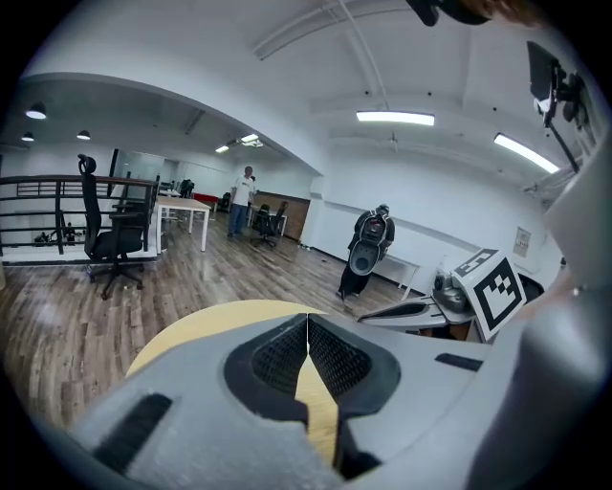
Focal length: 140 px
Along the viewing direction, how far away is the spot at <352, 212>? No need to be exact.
3.70 meters

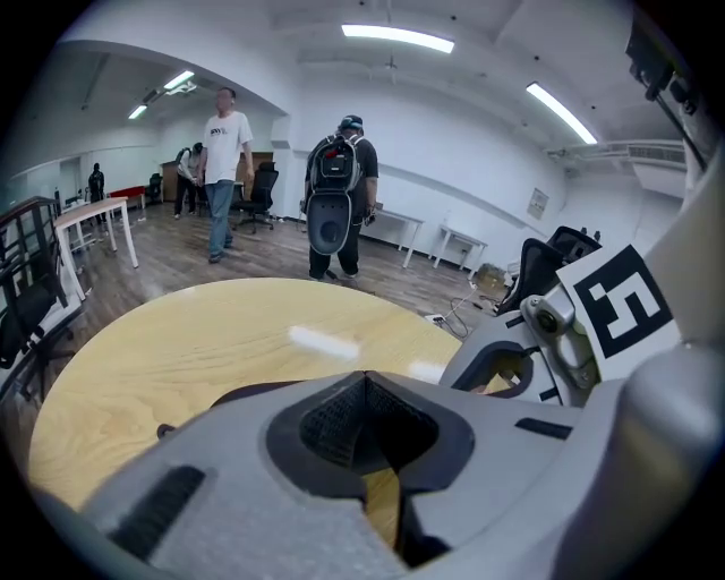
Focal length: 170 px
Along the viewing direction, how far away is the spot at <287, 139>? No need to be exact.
2.49 meters

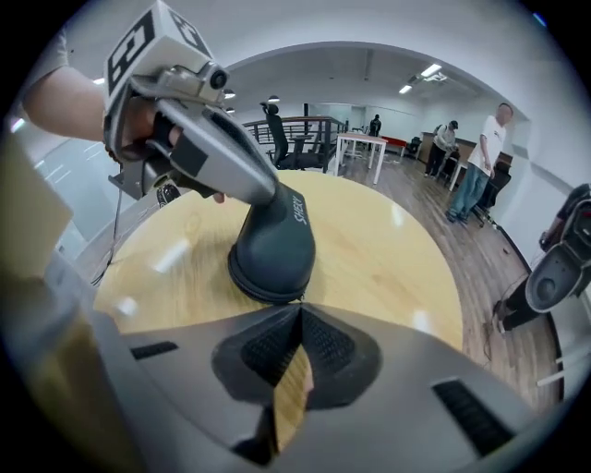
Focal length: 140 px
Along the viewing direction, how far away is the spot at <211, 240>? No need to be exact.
0.19 meters

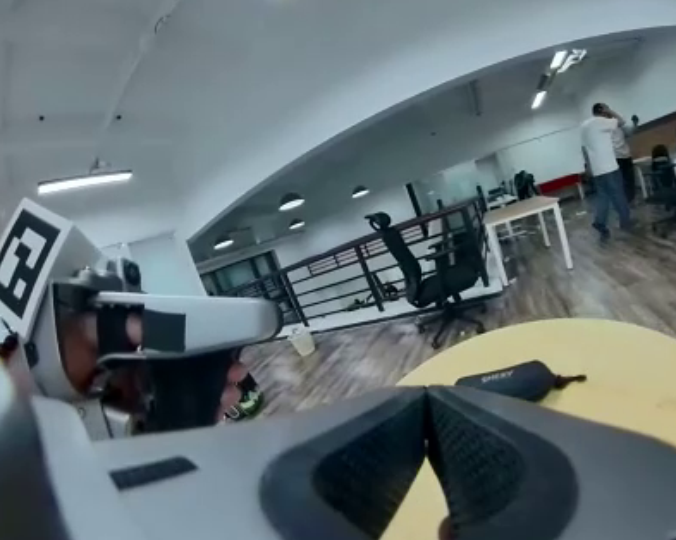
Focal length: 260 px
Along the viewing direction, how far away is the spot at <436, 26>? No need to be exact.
1.78 meters

